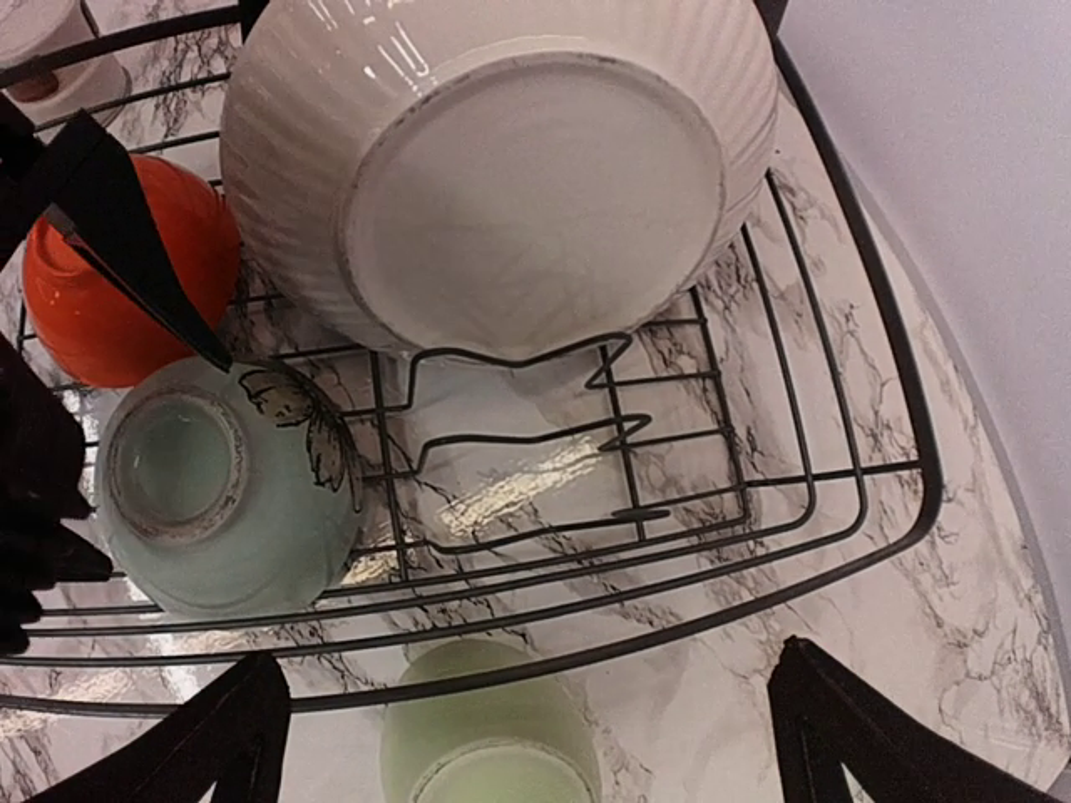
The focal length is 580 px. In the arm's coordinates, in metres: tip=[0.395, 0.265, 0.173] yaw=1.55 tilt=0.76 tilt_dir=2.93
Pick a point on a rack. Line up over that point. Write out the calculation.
Rack: at (425, 572)
Where the gripper would land: (466, 608)
Offset right in the picture: about -0.018 m
Offset up in the picture: about 0.016 m
Picture right, in the arm's axes = (cos(yaw), sin(yaw)) = (cos(1.55), sin(1.55)) = (0.021, 1.000)
Picture up, in the arm's axes = (-sin(yaw), cos(yaw)) = (-1.000, 0.021)
Move = offset right * picture right + offset up * picture up = -0.018 * (0.021, 1.000) + 0.016 * (-1.000, 0.021) = (-0.016, -0.018) m
New position = tip + move = (0.395, 0.265) + (-0.016, -0.018) = (0.379, 0.247) m
Distance to move = sqrt((-0.016)^2 + (-0.018)^2) = 0.024 m
Lined up to begin with (within 0.02 m)? 0.024 >= 0.02, so no
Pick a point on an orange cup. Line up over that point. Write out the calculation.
Orange cup: at (91, 327)
Where the gripper would land: (466, 608)
Offset right in the picture: about -0.164 m
Offset up in the picture: about 0.104 m
Picture right, in the arm's axes = (cos(yaw), sin(yaw)) = (cos(1.55), sin(1.55)) = (0.021, 1.000)
Picture up, in the arm's axes = (-sin(yaw), cos(yaw)) = (-1.000, 0.021)
Move = offset right * picture right + offset up * picture up = -0.164 * (0.021, 1.000) + 0.104 * (-1.000, 0.021) = (-0.107, -0.162) m
New position = tip + move = (0.395, 0.265) + (-0.107, -0.162) = (0.288, 0.103) m
Distance to move = sqrt((-0.107)^2 + (-0.162)^2) = 0.194 m
Lined up to begin with (within 0.02 m)? 0.194 >= 0.02, so no
